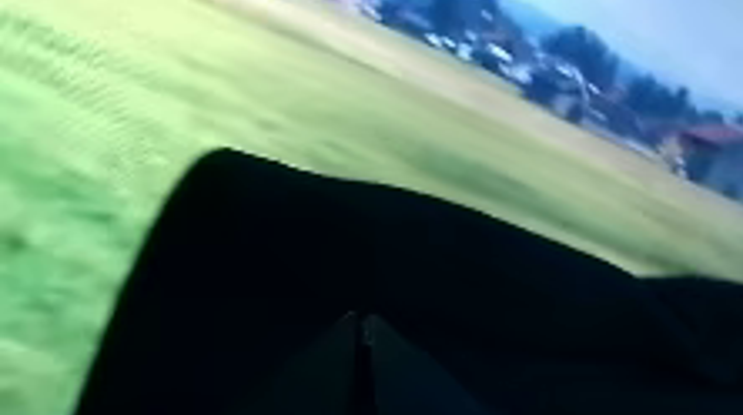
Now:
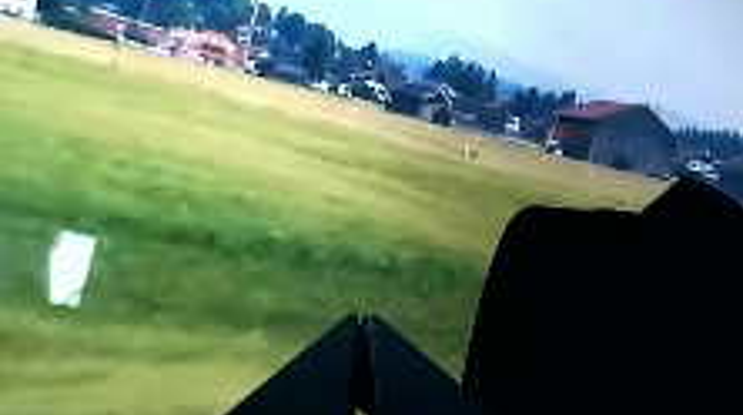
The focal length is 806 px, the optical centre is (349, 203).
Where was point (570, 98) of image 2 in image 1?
[694, 113]
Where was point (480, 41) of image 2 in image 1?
[613, 24]
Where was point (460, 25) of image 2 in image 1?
out of view
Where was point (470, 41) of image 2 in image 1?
[602, 22]
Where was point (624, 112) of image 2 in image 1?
out of view
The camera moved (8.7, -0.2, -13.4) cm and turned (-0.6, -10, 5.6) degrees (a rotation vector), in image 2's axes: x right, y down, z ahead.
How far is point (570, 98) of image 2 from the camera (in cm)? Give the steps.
Match in image 1: (694, 113)
Lens distortion: small
With the camera's turn undone = (694, 113) rotated by (0.6, 10, -5.6) degrees = (864, 51)
Disparity in x = 864 - 570 = 294 px
Pixels from centre = 864 - 349 = 515 px
Depth = (focal length × move right - pixels from centre × move ahead) / disparity = (806 × 8.7 - 515 × (-13.4)) / 294 = (7012.2 - (-6901)) / 294 = 13913.2 / 294 = 47.3 cm
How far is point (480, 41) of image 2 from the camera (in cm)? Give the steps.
Match in image 1: (613, 24)
Lens distortion: small
With the camera's turn undone = (613, 24) rotated by (0.6, 10, -5.6) degrees = (759, -33)
Disparity in x = 759 - 480 = 279 px
Pixels from centre = 759 - 349 = 410 px
Depth = (focal length × move right - pixels from centre × move ahead) / disparity = (806 × 8.7 - 410 × (-13.4)) / 279 = (7012.2 - (-5494)) / 279 = 12506.2 / 279 = 44.8 cm
